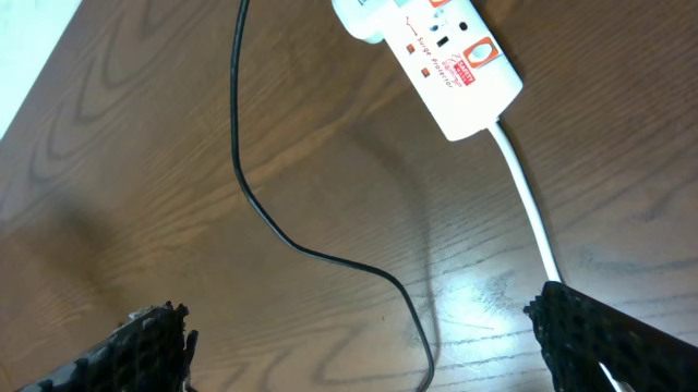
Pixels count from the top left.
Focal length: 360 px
How much do the fingers need to go left or right to get in line with the white adapter @ <434, 32>?
Answer: It's 6.6 cm right.
How much more forward travel do the fingers need to be level with the white adapter @ <434, 32>?
Answer: Still 22.5 cm.
